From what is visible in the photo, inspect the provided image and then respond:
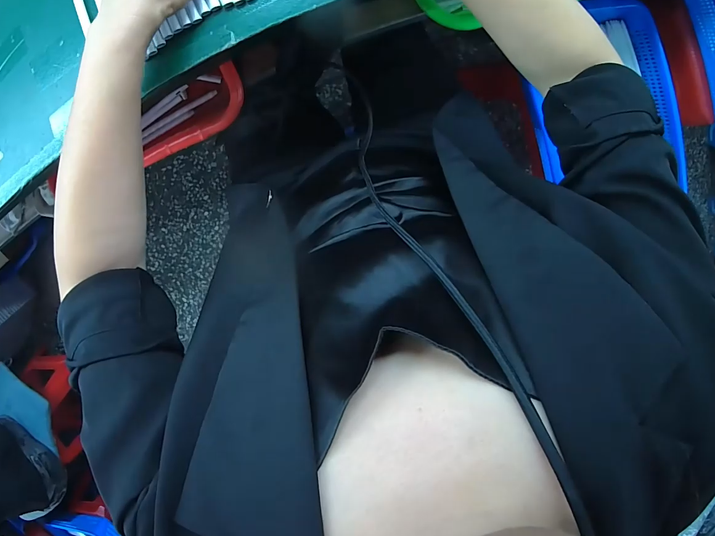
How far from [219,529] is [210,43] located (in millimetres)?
332

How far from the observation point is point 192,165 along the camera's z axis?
104.2cm

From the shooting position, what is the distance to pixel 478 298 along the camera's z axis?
0.204 meters

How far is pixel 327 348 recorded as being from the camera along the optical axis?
0.199 metres

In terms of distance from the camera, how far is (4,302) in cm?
97.4

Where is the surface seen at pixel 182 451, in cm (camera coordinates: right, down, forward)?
(-9.2, 10.2, 17.4)

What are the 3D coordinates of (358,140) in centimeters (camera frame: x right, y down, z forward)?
(0.3, -15.2, 43.8)

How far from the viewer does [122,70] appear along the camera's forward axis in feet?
0.641

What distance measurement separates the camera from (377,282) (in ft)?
0.759

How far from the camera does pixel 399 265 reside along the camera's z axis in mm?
239

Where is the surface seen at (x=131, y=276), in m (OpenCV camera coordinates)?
(-0.163, 0.007, 0.241)

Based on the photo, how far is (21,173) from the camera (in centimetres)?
26.5

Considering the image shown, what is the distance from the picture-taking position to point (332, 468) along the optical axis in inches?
6.23
